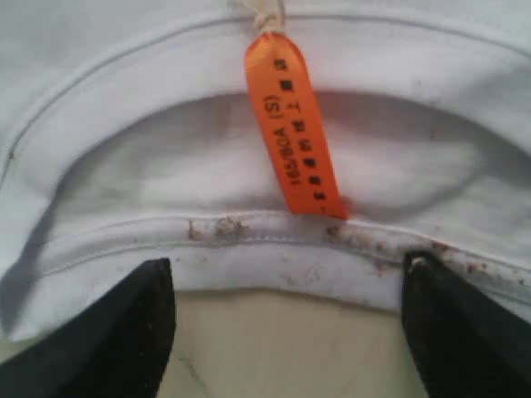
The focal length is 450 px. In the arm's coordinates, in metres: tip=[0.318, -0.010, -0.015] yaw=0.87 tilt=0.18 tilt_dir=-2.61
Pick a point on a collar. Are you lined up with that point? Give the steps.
Collar: pixel (265, 246)
Spot straight below the gripper: (292, 275)
Gap right in the picture ~ -0.008 m
Gap up in the picture ~ 0.009 m
Picture right, in the arm's axes = (cos(yaw), sin(yaw)) = (cos(0.87), sin(0.87)) = (0.645, 0.764)
Picture up, in the arm's axes = (-sin(yaw), cos(yaw)) = (-0.764, 0.645)
Move = gap right * picture right + gap up * picture up = -0.008 * (0.645, 0.764) + 0.009 * (-0.764, 0.645) = (-0.012, 0.000) m
New position = tip + move = (0.318, -0.010) + (-0.012, 0.000) = (0.306, -0.010) m
Distance to move = sqrt((-0.012)**2 + 0.000**2) = 0.012 m
Lined up (within 0.02 m)? 0.012 < 0.02, so yes
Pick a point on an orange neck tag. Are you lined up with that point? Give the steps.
Orange neck tag: pixel (293, 126)
Spot straight below the gripper: (292, 275)
Gap right in the picture ~ 0.001 m
Gap up in the picture ~ 0.045 m
Picture right, in the arm's axes = (cos(yaw), sin(yaw)) = (cos(0.87), sin(0.87)) = (0.645, 0.764)
Picture up, in the arm's axes = (-sin(yaw), cos(yaw)) = (-0.764, 0.645)
Move = gap right * picture right + gap up * picture up = 0.001 * (0.645, 0.764) + 0.045 * (-0.764, 0.645) = (-0.034, 0.030) m
New position = tip + move = (0.318, -0.010) + (-0.034, 0.030) = (0.284, 0.020) m
Distance to move = sqrt((-0.034)**2 + 0.030**2) = 0.045 m
Lined up (within 0.02 m)? 0.045 >= 0.02, so no
